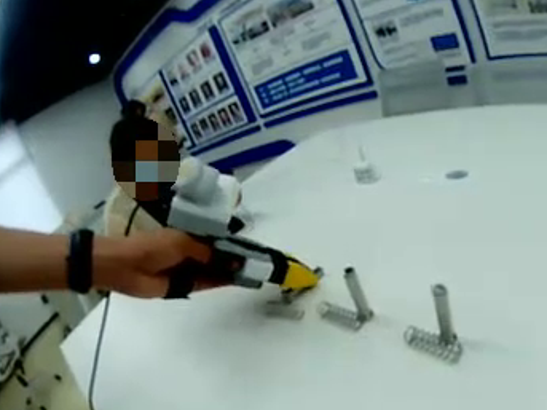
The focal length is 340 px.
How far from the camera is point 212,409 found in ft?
0.908

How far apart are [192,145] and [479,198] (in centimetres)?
380.4

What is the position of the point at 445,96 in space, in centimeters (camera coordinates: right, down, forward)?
(96.1, -69.4, 172.9)

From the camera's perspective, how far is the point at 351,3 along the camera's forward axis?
2.016m

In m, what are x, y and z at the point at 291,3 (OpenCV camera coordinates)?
(0.053, -1.583, 2.281)

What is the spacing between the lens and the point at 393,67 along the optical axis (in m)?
1.927

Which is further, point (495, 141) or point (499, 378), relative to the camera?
point (495, 141)

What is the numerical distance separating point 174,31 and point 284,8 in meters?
1.402

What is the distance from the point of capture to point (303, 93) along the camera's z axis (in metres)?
2.670

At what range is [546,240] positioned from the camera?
0.901 feet

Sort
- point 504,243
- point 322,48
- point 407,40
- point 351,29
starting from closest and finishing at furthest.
point 504,243
point 407,40
point 351,29
point 322,48

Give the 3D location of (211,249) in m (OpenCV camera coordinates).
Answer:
(-0.064, 0.043, 0.337)

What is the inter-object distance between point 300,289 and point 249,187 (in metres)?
0.607

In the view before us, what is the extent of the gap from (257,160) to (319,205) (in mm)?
2835

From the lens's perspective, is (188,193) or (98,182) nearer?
(188,193)

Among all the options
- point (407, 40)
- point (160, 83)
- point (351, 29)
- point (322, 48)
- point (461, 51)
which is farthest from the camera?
point (160, 83)

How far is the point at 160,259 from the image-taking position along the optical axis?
0.317 m

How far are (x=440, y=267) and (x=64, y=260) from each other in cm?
39.0

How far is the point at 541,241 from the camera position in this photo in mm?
278

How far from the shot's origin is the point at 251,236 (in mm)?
623

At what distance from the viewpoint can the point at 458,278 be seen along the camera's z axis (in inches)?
11.43

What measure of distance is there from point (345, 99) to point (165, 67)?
221.4 cm
